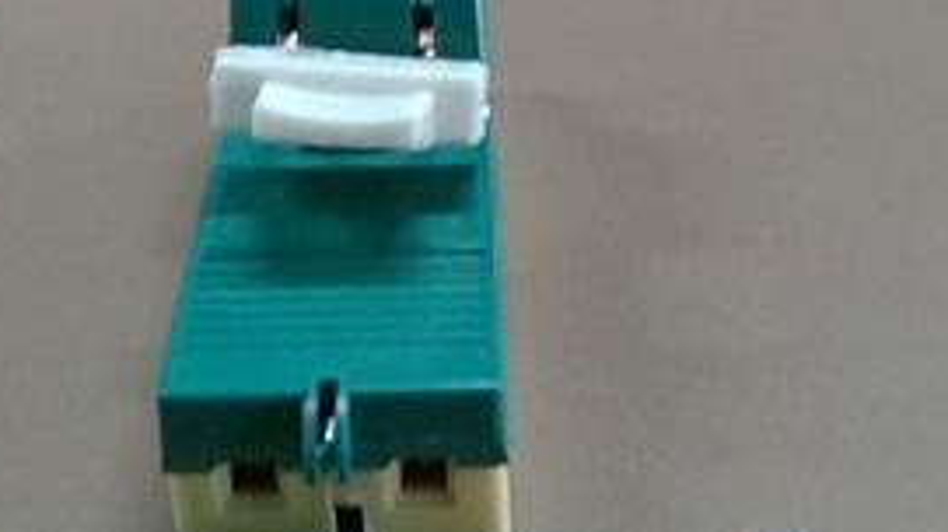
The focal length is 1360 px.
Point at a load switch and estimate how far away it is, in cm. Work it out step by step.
Pixel: (341, 274)
Opposite edges: (190, 245), (502, 235)
Size in the image = sqrt((502 - 190)^2 + (245 - 235)^2) = 312 px
Physical size ≈ 4.3 cm
Depth = focal length * physical size / size in the image = 1360 * 4.3 / 312 = 18.7 cm
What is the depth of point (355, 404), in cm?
16.6
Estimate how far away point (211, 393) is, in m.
0.166
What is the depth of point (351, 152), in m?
0.204
